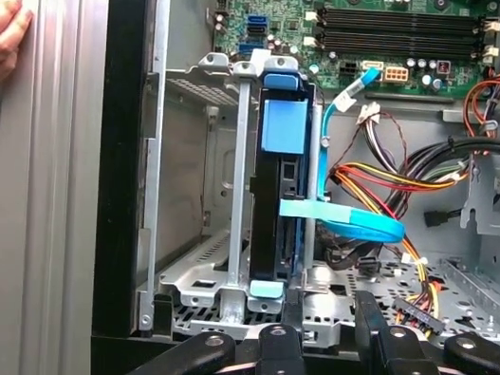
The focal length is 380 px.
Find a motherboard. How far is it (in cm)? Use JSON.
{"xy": [348, 1], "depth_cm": 32.7}
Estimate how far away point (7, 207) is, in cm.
36.1
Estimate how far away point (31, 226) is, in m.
0.362
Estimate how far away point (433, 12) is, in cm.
32.4
